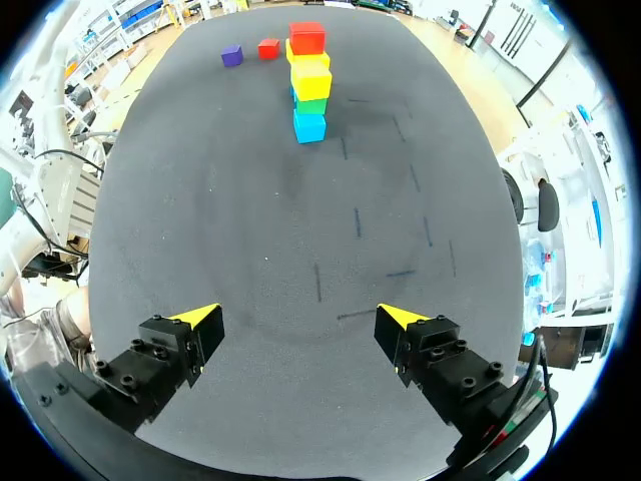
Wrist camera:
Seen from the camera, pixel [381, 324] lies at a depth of ten centimetres.
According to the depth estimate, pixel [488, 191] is twenty-three centimetres from the camera.
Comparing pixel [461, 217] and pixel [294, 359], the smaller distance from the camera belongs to pixel [294, 359].
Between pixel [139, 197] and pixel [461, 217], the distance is forty-two centimetres.
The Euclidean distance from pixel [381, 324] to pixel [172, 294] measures twenty-one centimetres.
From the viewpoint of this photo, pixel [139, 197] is twenty-one centimetres away.
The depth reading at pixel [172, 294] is nineteen centimetres.
